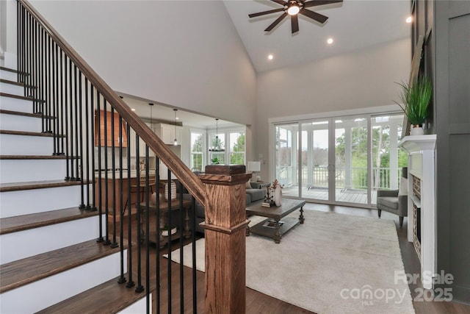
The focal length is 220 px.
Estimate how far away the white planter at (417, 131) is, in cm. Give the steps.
Endpoints: (410, 131), (424, 131)
Real size ~ 14.6 cm
Apparent size = 424 - 410 = 14 px
Distance = focal length * real size / apparent size = 220 * 14.6 / 14 = 229.4 cm
